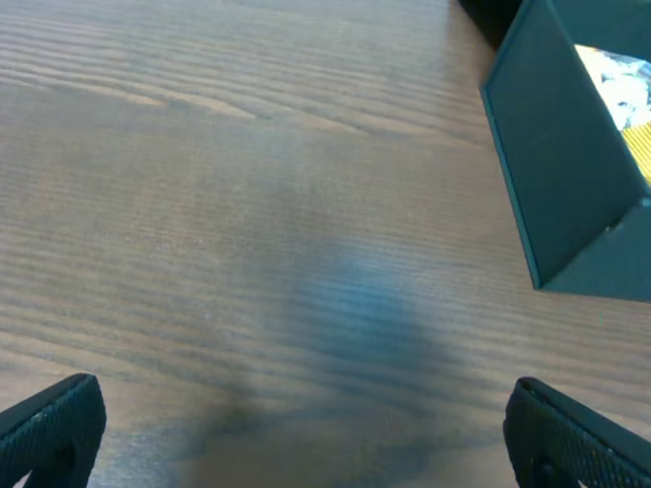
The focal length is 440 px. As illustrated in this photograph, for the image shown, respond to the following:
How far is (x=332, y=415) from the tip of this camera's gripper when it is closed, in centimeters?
10.7

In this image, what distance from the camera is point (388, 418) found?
0.20 metres

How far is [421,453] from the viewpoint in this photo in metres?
0.19

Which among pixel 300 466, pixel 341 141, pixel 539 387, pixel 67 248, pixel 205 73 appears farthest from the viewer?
pixel 205 73

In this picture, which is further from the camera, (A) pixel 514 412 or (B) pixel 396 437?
(B) pixel 396 437

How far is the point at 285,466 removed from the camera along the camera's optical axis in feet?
0.59

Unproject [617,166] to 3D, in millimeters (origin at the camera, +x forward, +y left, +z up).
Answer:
(198, -127, 34)

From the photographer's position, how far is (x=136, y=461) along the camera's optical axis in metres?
0.17

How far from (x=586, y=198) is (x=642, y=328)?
8.5 centimetres

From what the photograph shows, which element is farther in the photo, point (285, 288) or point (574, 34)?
point (574, 34)

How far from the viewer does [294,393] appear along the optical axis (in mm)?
196

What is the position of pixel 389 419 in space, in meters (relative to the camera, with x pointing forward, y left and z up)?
(0.196, -0.028, -0.078)

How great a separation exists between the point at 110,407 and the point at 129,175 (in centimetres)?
13.2

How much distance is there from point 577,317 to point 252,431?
0.18m

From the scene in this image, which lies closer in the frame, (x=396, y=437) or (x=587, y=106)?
(x=396, y=437)

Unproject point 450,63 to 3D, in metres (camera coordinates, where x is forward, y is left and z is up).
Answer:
(0.363, -0.101, 0.147)

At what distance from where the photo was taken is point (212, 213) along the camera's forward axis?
9.64 inches

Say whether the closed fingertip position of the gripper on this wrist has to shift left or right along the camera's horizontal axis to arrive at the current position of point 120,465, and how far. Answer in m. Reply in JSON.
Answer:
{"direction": "left", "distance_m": 0.076}

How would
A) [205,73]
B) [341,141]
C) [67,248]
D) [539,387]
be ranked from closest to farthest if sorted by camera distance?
1. [539,387]
2. [67,248]
3. [341,141]
4. [205,73]

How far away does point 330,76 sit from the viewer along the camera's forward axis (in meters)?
0.33

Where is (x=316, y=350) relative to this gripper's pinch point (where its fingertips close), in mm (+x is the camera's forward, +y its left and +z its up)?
(114, -2, -16)

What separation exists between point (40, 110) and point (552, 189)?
12.26 inches

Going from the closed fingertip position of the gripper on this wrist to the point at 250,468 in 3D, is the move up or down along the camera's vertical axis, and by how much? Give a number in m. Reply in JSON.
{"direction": "down", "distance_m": 0.057}

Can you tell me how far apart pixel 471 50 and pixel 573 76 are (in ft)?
0.53

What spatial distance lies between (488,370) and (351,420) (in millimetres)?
73

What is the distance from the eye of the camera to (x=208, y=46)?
331 millimetres

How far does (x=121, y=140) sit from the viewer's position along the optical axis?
26.5 cm
